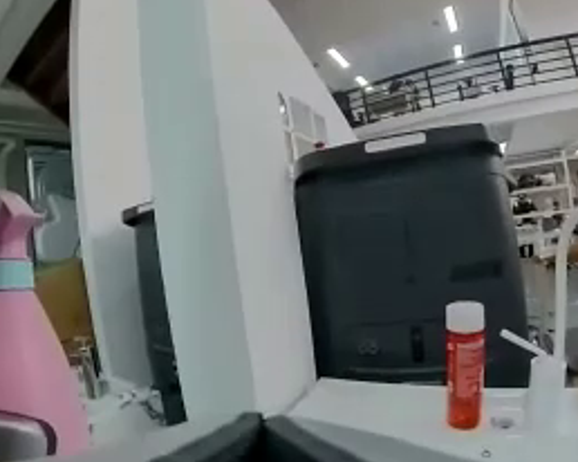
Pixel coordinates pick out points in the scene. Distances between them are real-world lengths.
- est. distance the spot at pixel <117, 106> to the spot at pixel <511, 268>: 66 inches
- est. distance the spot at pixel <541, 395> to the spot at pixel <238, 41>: 35 inches
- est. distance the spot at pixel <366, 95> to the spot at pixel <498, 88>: 88 inches
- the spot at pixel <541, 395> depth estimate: 18 inches
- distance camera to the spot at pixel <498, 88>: 199 inches
